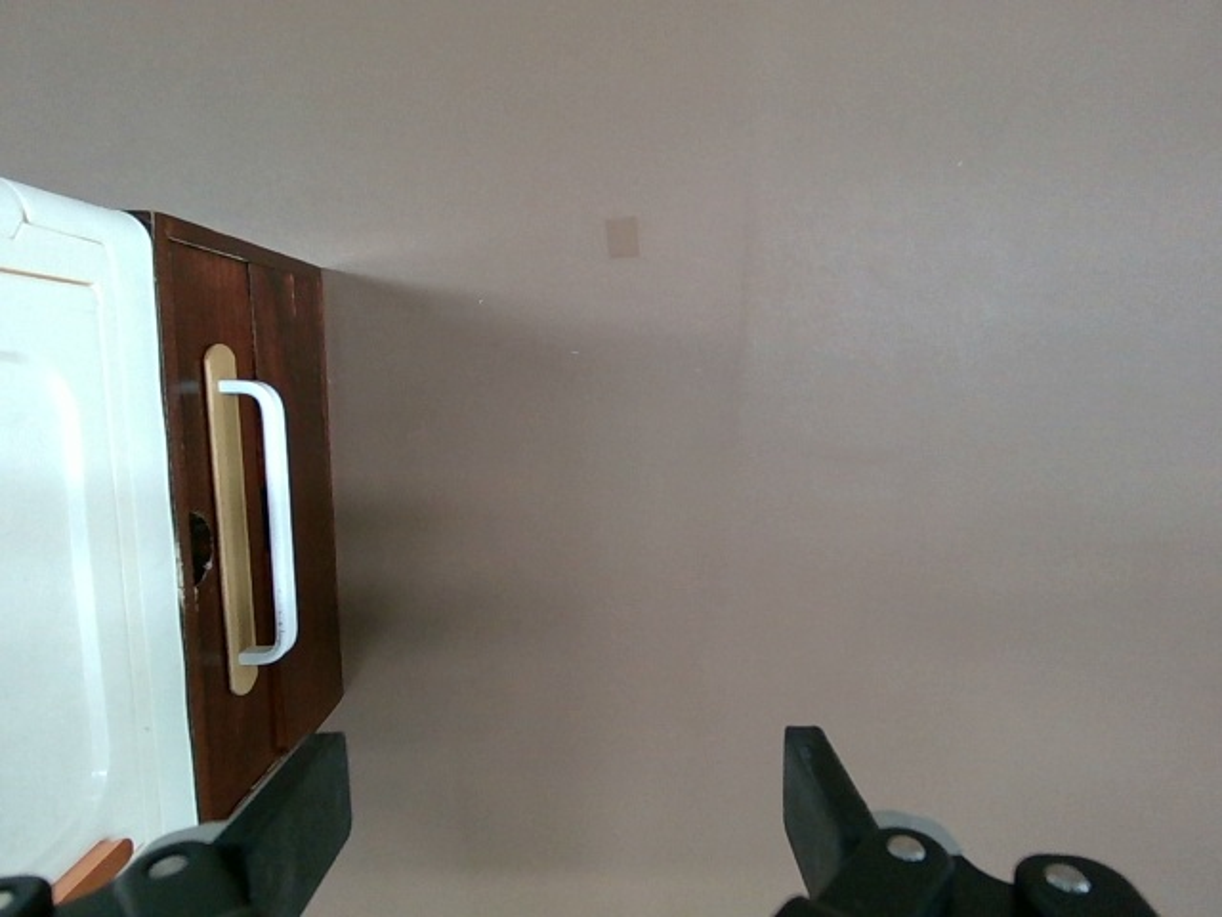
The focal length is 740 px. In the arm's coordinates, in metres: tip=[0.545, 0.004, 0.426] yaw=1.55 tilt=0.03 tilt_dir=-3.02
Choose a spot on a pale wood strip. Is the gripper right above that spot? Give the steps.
Pale wood strip: pixel (224, 514)
Spot straight below the gripper: (600, 462)
Error right in the picture ~ -0.211 m
Error up in the picture ~ -0.007 m
Picture right, in the arm's axes = (cos(yaw), sin(yaw)) = (cos(1.55), sin(1.55)) = (0.021, 1.000)
Picture up, in the arm's axes = (-sin(yaw), cos(yaw)) = (-1.000, 0.021)
Move = error right * picture right + error up * picture up = -0.211 * (0.021, 1.000) + (-0.007) * (-1.000, 0.021) = (0.003, -0.211) m
New position = tip + move = (0.545, 0.004) + (0.003, -0.211) = (0.548, -0.207) m
Distance to move = sqrt(0.003**2 + (-0.211)**2) = 0.211 m
Lined up (within 0.02 m)? 0.211 >= 0.02, so no
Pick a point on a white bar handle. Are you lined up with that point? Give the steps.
White bar handle: pixel (277, 526)
Spot straight below the gripper: (600, 462)
Error right in the picture ~ -0.188 m
Error up in the picture ~ -0.017 m
Picture right, in the arm's axes = (cos(yaw), sin(yaw)) = (cos(1.55), sin(1.55)) = (0.021, 1.000)
Picture up, in the arm's axes = (-sin(yaw), cos(yaw)) = (-1.000, 0.021)
Move = error right * picture right + error up * picture up = -0.188 * (0.021, 1.000) + (-0.017) * (-1.000, 0.021) = (0.013, -0.188) m
New position = tip + move = (0.545, 0.004) + (0.013, -0.188) = (0.558, -0.184) m
Distance to move = sqrt(0.013**2 + (-0.188)**2) = 0.188 m
Lined up (within 0.02 m)? 0.188 >= 0.02, so no
